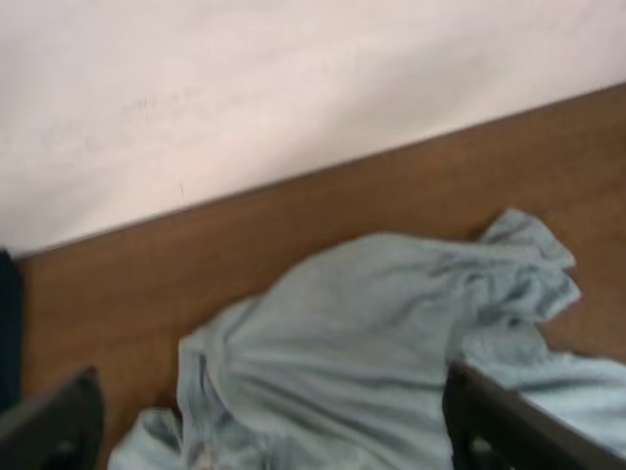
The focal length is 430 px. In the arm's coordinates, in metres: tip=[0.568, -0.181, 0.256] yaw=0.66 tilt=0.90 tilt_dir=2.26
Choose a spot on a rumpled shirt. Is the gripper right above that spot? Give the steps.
Rumpled shirt: at (381, 341)
Spot straight below the gripper: (288, 422)
Error right in the image ≈ 0.079 m
Error up in the image ≈ 0.063 m
Image right, in the arm's axes = (cos(yaw), sin(yaw)) = (cos(0.66), sin(0.66)) = (0.790, 0.613)
Image up, in the arm's axes = (-sin(yaw), cos(yaw)) = (-0.613, 0.790)
Move = error right × image right + error up × image up = 0.079 × (0.790, 0.613) + 0.063 × (-0.613, 0.790) = (0.024, 0.098) m
Target = tip + move = (0.568, -0.181) + (0.024, 0.098) = (0.592, -0.083) m
Length of the move = √(0.024² + 0.098²) = 0.101 m
Lined up (within 0.02 m)? 0.101 ≥ 0.02, so no
